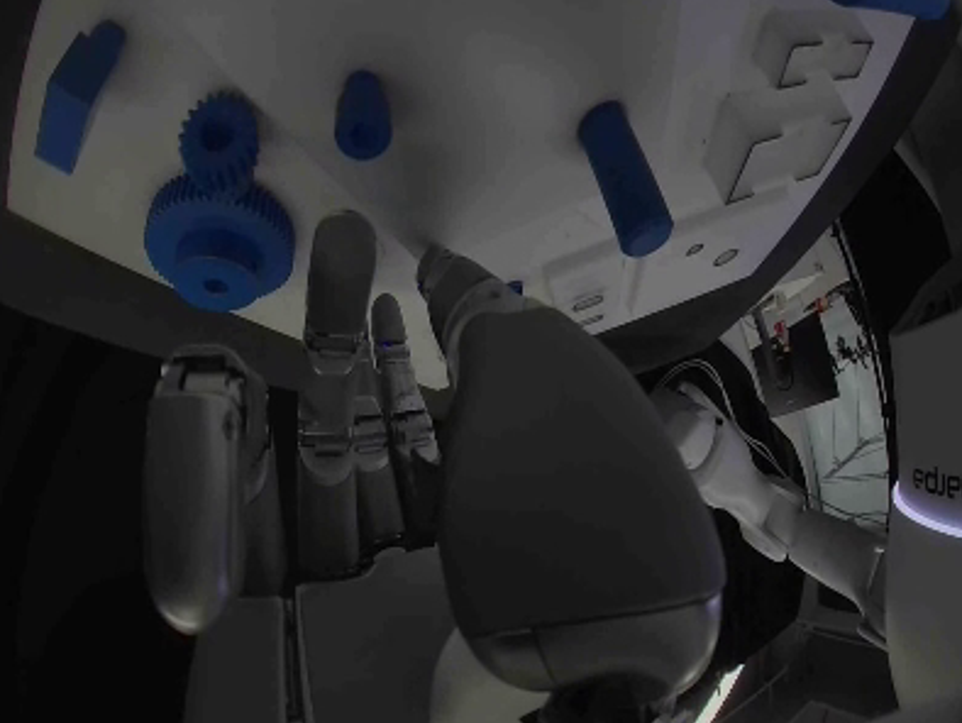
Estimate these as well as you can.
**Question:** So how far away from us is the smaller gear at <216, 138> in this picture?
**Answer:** About 7.2 cm.

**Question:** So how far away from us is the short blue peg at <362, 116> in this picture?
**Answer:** About 6.2 cm.

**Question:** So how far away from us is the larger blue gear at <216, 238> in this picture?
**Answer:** About 9.3 cm.

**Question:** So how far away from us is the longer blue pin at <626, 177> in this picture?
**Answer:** About 7.9 cm.

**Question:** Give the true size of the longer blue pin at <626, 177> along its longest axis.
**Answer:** About 4.0 cm.

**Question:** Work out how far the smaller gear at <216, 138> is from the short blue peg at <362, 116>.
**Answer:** About 5.3 cm.

